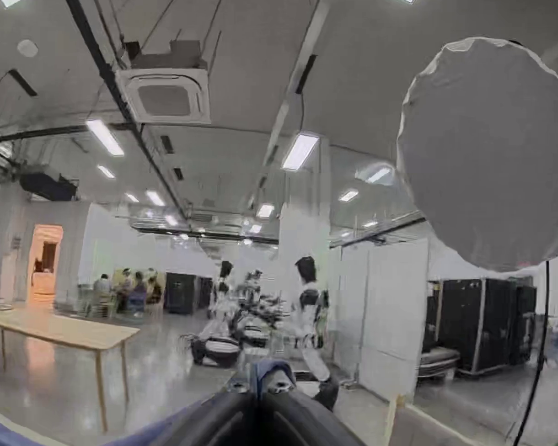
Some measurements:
<question>Estimate the camera's range to the spot at (70, 400). (in centimetres)</question>
<answer>About 149 centimeters</answer>
<question>At what distance from the camera does the spot at (179, 296) appear (centimetres)?</question>
<answer>About 732 centimeters</answer>
<question>the depth at the spot at (396, 299) (centimetres)?</question>
<answer>About 253 centimeters</answer>
<question>Need the closer of the spot at (200, 397) and the spot at (51, 301) to the camera.</question>
<answer>The spot at (200, 397)</answer>
<question>Give me the range from the camera to the spot at (383, 289). (in centimetres)</question>
<answer>About 277 centimeters</answer>
<question>What's the camera's distance to the spot at (72, 288) (centimetres)?</question>
<answer>About 513 centimeters</answer>
